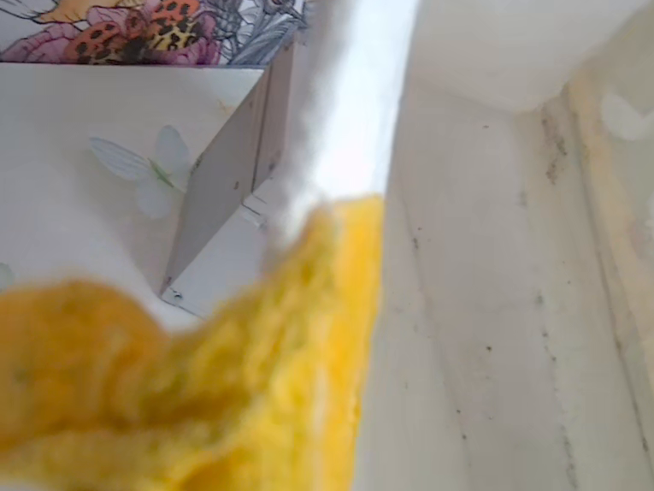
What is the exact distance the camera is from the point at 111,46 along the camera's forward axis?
556 millimetres

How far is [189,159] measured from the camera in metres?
0.545

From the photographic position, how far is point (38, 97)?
463 millimetres

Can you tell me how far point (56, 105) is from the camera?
0.471 metres

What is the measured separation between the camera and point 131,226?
455mm

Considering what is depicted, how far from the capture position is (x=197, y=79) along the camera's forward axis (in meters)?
0.622

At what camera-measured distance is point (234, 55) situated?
702 mm

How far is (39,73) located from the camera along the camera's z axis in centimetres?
47.7

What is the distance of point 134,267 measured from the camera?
0.438 m
